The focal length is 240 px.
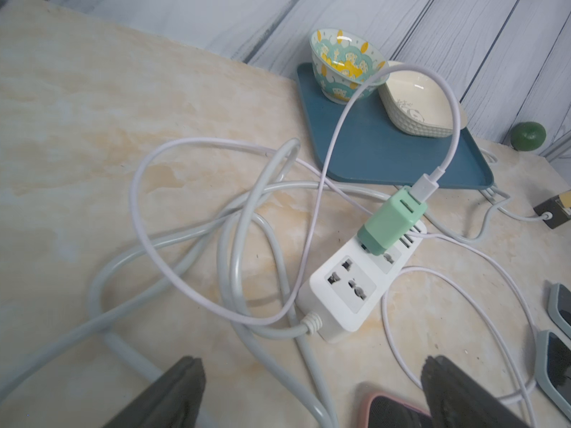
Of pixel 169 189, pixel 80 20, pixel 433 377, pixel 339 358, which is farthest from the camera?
pixel 80 20

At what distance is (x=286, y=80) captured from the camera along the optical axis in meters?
0.373

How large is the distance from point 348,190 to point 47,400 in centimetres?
24.9

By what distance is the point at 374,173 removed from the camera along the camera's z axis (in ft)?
0.969

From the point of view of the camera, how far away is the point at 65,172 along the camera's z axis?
192 mm

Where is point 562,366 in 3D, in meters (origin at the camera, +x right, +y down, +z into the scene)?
(0.295, 0.152, 0.224)

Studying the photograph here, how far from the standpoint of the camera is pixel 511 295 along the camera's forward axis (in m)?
0.270

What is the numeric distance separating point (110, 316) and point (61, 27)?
301 millimetres

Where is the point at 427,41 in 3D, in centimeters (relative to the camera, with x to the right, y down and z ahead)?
(23.6, -26.7, 39.1)

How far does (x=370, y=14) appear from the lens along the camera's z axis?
1.163 ft

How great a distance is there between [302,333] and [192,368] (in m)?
0.095

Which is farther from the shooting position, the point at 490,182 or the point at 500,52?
the point at 500,52

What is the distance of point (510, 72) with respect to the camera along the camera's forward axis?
17.70 inches

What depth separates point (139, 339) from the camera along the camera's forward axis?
14.7cm

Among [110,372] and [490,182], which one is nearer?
[110,372]

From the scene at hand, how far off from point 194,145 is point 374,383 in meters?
0.248

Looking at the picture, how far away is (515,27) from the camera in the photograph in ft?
1.296

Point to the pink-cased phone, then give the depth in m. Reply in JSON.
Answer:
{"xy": [392, 411], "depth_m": 0.155}
